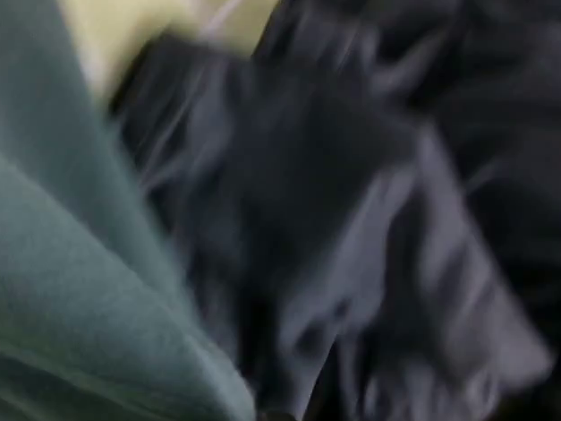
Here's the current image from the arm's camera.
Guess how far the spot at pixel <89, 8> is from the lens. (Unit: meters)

Its depth is about 0.235 meters.

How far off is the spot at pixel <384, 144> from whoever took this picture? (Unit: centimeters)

Close to 23.3 centimeters.

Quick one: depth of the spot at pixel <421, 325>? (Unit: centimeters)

That's 24.1 centimeters.

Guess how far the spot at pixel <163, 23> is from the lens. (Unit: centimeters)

Maybe 25.1 centimeters.

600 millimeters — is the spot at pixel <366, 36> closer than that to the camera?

Yes

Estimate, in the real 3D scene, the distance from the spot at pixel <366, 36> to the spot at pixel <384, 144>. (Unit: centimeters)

Straight line: 4.7 centimeters.

